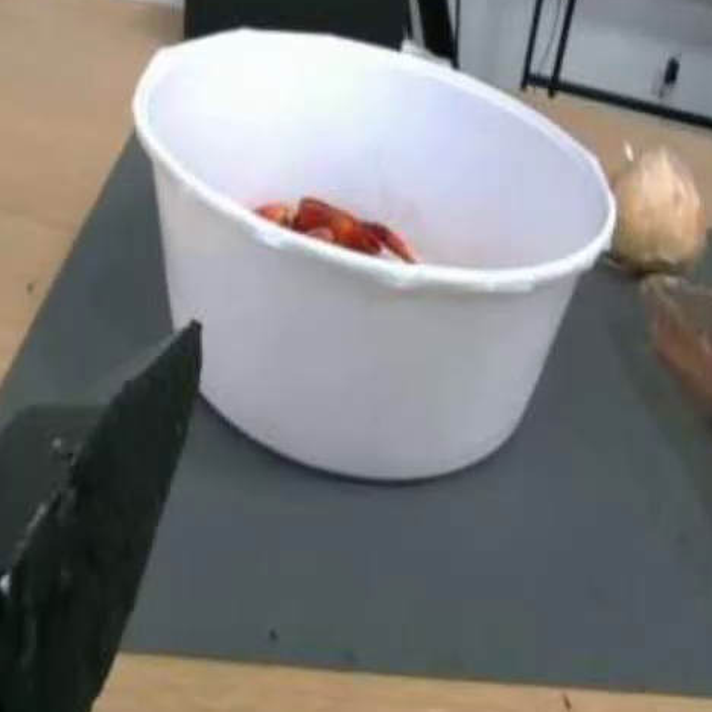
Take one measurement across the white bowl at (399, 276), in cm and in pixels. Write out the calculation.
Real span ≈ 18.1 cm
Edge pixels: (147, 153), (549, 350)
Apparent span = sqrt((549 - 147)^2 + (350 - 153)^2) = 448 px
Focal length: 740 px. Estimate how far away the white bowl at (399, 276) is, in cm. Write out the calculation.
Depth = focal length * real span / apparent span = 740 * 18.1 / 448 = 29.9 cm
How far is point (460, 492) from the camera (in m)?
0.34
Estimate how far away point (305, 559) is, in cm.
29.4
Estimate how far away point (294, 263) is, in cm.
27.0
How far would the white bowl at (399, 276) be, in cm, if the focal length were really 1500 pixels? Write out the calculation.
Depth = focal length * real span / apparent span = 1500 * 18.1 / 448 = 60.6 cm
